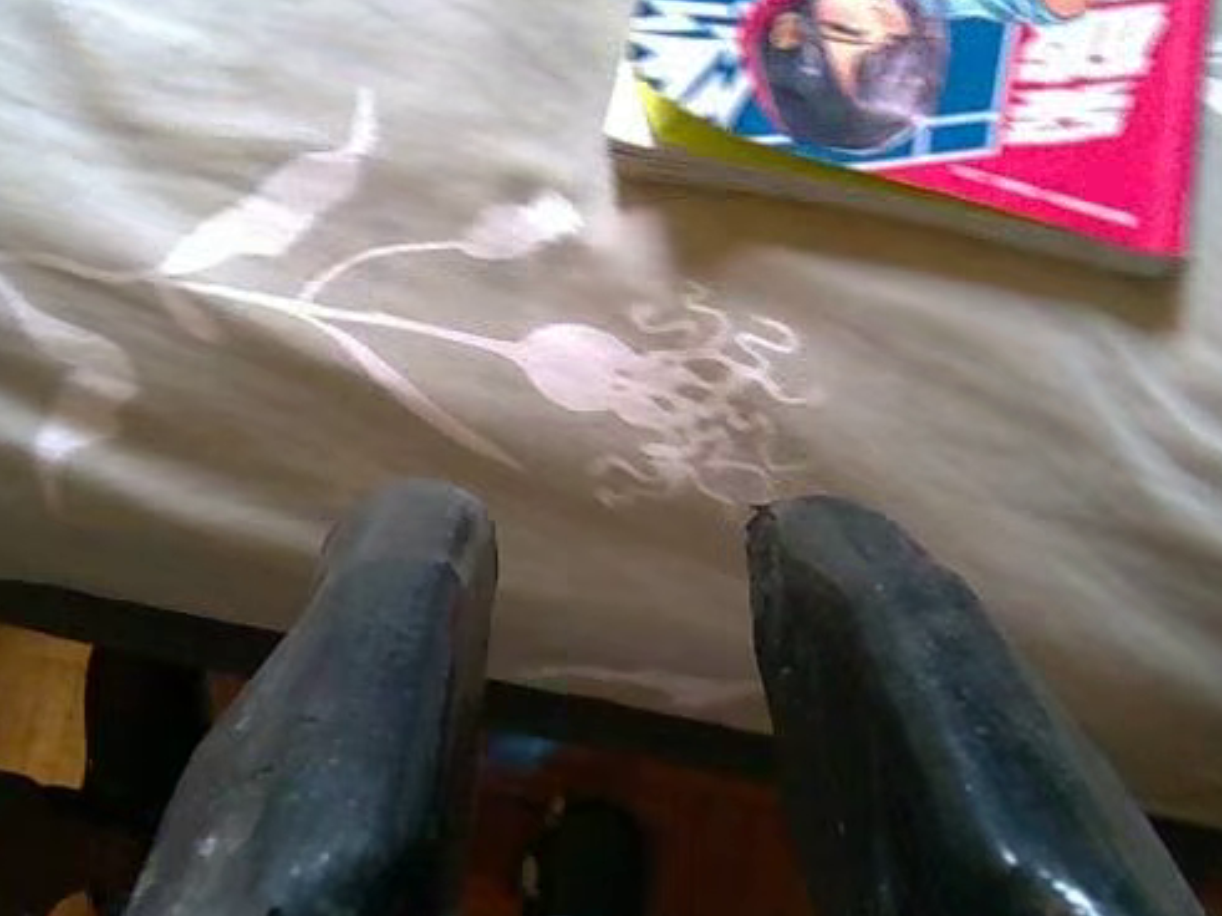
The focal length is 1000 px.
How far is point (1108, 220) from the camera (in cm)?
24.1
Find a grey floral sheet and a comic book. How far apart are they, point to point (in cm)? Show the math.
Grey floral sheet: pixel (200, 212), depth: about 25.7 cm
Comic book: pixel (961, 56), depth: about 25.2 cm
Difference in the image plane: about 20.1 cm
Depth difference = 25.7 - 25.2 = 0.5 cm
Straight-line distance = sqrt(difference in the image plane^2 + depth difference^2) = sqrt(20.1^2 + 0.5^2) = 20.1 cm
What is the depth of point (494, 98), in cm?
25.8
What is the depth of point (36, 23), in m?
0.268
